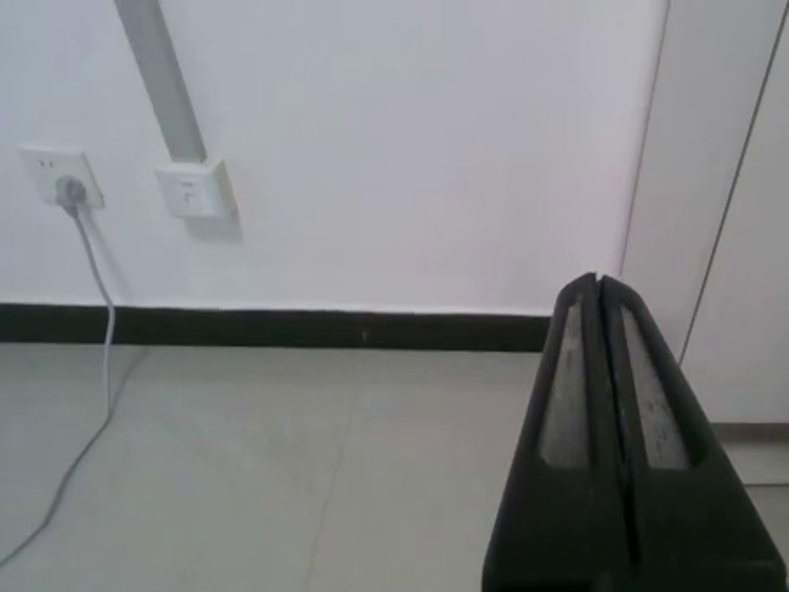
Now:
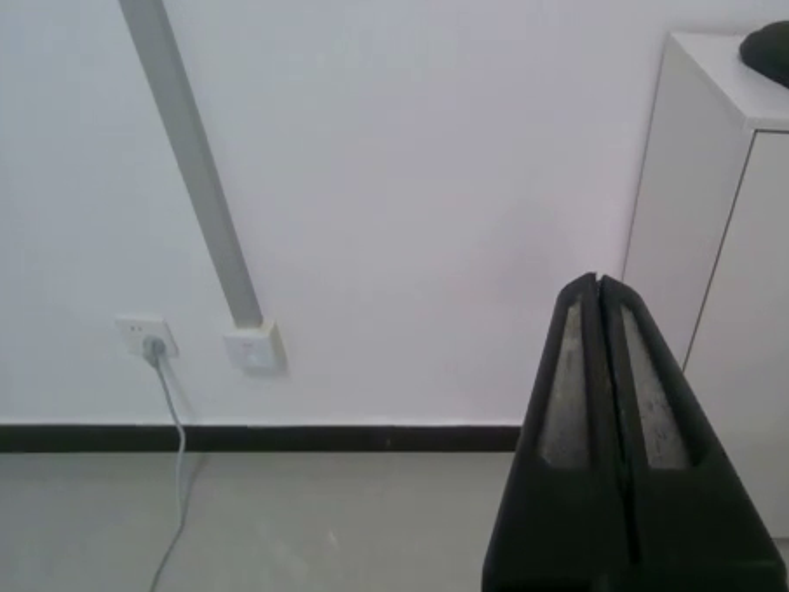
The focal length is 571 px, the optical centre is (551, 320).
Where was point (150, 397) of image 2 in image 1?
[72, 267]
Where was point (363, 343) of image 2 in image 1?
[331, 191]
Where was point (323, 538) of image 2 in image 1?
[282, 437]
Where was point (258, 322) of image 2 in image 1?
[200, 155]
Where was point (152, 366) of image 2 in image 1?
[70, 216]
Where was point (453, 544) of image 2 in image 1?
[443, 445]
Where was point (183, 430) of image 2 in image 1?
[114, 312]
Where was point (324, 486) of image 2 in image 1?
[287, 382]
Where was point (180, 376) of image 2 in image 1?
[107, 236]
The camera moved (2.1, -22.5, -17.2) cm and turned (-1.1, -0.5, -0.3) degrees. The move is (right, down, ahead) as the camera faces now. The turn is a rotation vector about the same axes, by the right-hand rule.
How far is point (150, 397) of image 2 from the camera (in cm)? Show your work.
Match in image 1: (72, 267)
Lens distortion: small
Corrected for the turn = (72, 267) rotated by (1.1, 0.5, 0.3) degrees = (80, 254)
Shift in y = 254 − 397 = -143 px
Pixels from centre = 254 − 320 = -66 px
Depth = (focal length × move down − pixels from centre × move ahead) ÷ shift = (571 × (-22.5) − (-66) × (-17.2)) ÷ (-143) = (-12847.5 − 1135.2) ÷ (-143) = -13982.7 ÷ (-143) = 97.8 cm
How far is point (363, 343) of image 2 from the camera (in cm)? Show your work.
Match in image 1: (331, 191)
Lens distortion: small
Corrected for the turn = (331, 191) rotated by (1.1, 0.5, 0.3) degrees = (336, 179)
Shift in y = 179 − 343 = -164 px
Pixels from centre = 179 − 320 = -141 px
Depth = (focal length × move down − pixels from centre × move ahead) ÷ shift = (571 × (-22.5) − (-141) × (-17.2)) ÷ (-164) = (-12847.5 − 2425.2) ÷ (-164) = -15272.7 ÷ (-164) = 93.1 cm
